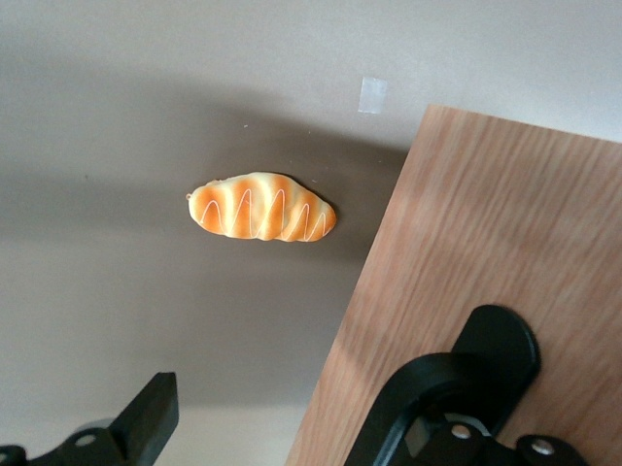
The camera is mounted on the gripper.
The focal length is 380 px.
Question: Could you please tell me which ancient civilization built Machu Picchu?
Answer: Machu Picchu was built by the Inca civilization in the 15th century.

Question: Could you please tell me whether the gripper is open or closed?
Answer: The gripper appears to be open, with its two black fingers set wide apart.

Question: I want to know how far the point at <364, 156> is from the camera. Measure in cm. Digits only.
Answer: 36.8

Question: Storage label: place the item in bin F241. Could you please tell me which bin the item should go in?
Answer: The item should go in bin F241.

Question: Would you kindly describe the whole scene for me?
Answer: An orange and cream item that looks like a bread roll, with thin white zigzag lines on it, rests on a plain pale surface. A wood-grain panel fills the right side, and black gripper parts show along the bottom edge. Soft shadows fall across the pale surface, which also has a small whitish rectangular patch near the top.

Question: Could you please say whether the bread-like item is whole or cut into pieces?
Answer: It is whole.

